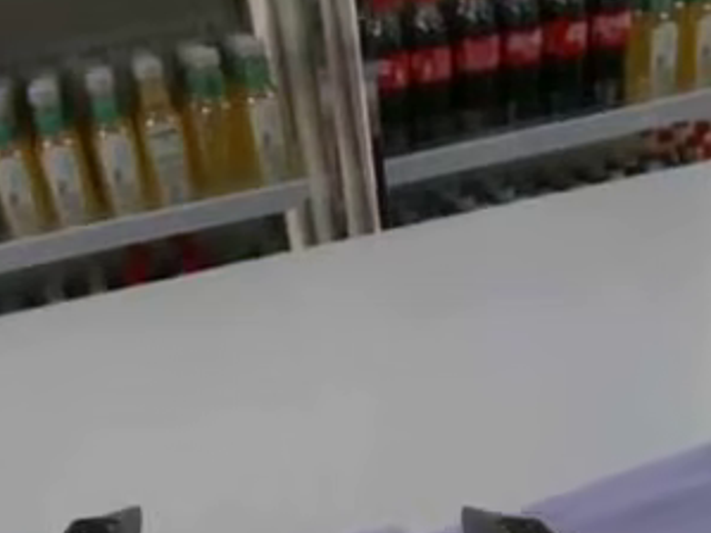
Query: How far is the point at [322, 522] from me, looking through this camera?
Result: Looks like 308 millimeters.
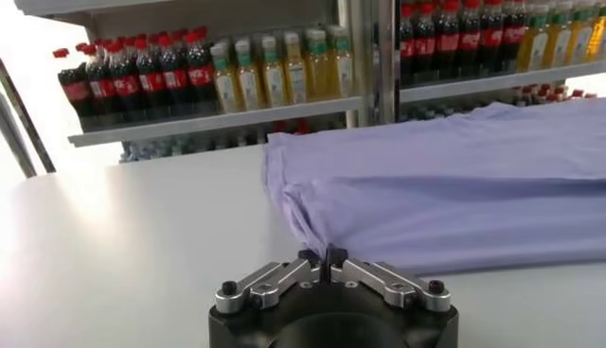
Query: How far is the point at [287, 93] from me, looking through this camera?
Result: Looks like 951 millimeters.
